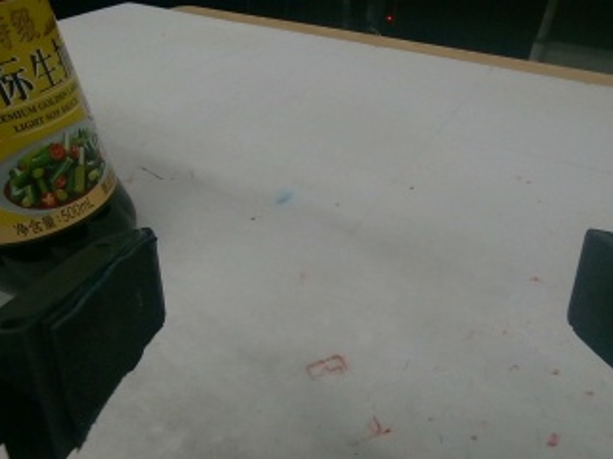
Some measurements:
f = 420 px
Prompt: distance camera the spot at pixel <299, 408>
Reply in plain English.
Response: 14.2 centimeters or so.

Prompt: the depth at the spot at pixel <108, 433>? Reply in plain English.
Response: The depth is 13.9 centimeters.

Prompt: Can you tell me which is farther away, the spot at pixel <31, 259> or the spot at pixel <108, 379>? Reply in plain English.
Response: That would be the spot at pixel <31, 259>.

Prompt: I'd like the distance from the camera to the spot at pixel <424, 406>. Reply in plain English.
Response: Approximately 14.0 centimeters.

